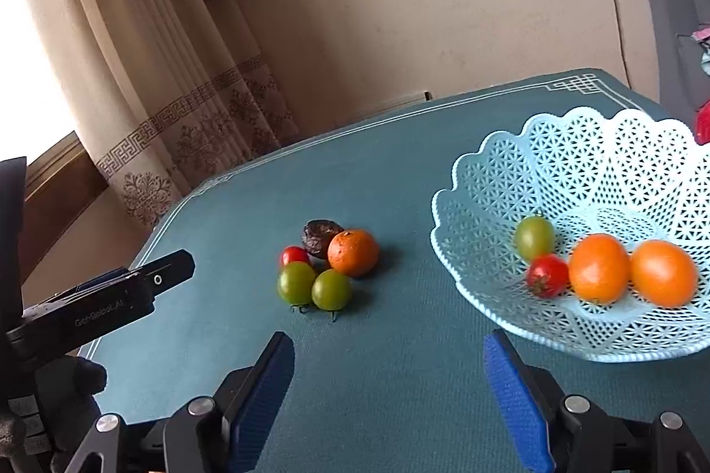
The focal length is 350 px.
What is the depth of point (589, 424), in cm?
6.3
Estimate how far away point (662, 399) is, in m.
0.126
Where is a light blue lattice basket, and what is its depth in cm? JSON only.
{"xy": [635, 178], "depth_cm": 21.8}
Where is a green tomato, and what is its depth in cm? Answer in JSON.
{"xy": [296, 277], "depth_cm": 26.0}
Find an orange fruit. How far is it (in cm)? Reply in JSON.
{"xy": [600, 264], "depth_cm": 16.3}
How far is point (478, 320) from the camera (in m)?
0.211
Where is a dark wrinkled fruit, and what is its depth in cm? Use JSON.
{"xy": [318, 233], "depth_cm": 29.8}
